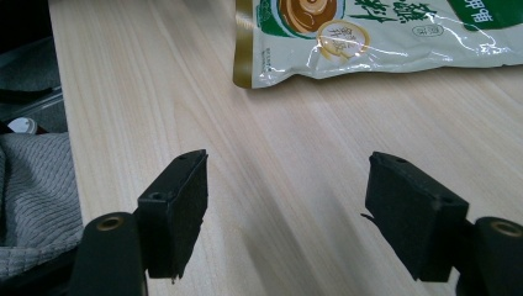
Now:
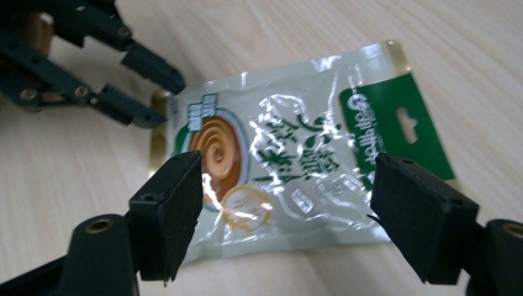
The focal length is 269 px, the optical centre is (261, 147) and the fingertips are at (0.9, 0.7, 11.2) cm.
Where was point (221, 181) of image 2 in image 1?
[315, 17]
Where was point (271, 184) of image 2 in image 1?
[368, 21]
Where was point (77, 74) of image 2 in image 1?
out of view
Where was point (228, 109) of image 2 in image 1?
out of view
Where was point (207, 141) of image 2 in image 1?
out of view
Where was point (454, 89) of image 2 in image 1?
out of view
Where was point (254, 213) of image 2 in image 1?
[353, 40]
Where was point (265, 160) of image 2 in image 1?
[360, 4]
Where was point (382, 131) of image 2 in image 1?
out of view
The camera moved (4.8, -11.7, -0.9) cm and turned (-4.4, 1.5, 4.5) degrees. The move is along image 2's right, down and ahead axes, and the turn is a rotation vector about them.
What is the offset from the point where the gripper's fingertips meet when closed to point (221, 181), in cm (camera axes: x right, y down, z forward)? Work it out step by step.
In image 1: (315, 17)
Lens distortion: small
Corrected for the turn = (315, 17) rotated by (4.4, -1.5, -4.5) degrees = (298, -13)
Shift in y = -13 - 181 = -194 px
Pixels from centre = -13 - 147 = -160 px
Depth = (focal length * move down - pixels from centre * move ahead) / shift = (269 * (-11.7) - (-160) * (-0.9)) / (-194) = (-3147.3 - 144) / (-194) = -3291.3 / (-194) = 17.0 cm
Right of the camera = (x - centre x) * depth / focal length = (221 - 261) * 17.0 / 269 = -2.5 cm
Down from the camera = (y - centre y) * depth / focal length = (181 - 147) * 17.0 / 269 = 2.1 cm
Offset = (right, down, depth) - fingertips = (-2.5, 2.1, 17.0) - (0.9, 0.7, 11.2) = (-3.4, 1.4, 5.8) cm
Between the fingers? no
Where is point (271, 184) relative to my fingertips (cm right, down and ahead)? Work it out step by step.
In image 1: (368, 21)
Lens distortion: small
Corrected for the turn = (368, 21) rotated by (4.4, -1.5, -4.5) degrees = (353, -12)
Shift in y = -12 - 184 = -196 px
Pixels from centre = -12 - 147 = -159 px
Depth = (focal length * move down - pixels from centre * move ahead) / shift = (269 * (-11.7) - (-159) * (-0.9)) / (-196) = (-3147.3 - 143.1) / (-196) = -3290.4 / (-196) = 16.8 cm
Right of the camera = (x - centre x) * depth / focal length = (271 - 261) * 16.8 / 269 = 0.6 cm
Down from the camera = (y - centre y) * depth / focal length = (184 - 147) * 16.8 / 269 = 2.3 cm
Offset = (right, down, depth) - fingertips = (0.6, 2.3, 16.8) - (0.9, 0.7, 11.2) = (-0.3, 1.6, 5.6) cm
Between the fingers? no
